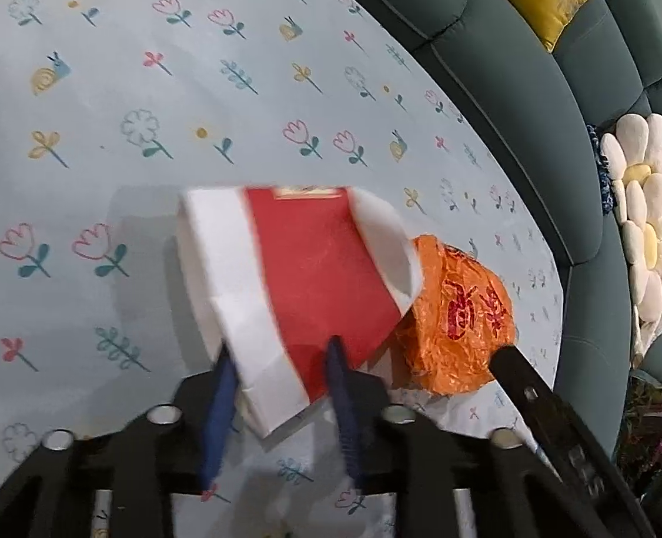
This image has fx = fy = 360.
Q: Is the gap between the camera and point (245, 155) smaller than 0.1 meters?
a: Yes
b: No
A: b
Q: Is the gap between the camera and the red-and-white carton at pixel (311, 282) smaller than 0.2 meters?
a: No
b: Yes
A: b
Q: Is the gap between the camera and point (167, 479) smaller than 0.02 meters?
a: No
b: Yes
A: a
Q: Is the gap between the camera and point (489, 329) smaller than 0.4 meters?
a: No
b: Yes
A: b
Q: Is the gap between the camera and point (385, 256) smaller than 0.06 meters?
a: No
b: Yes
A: a
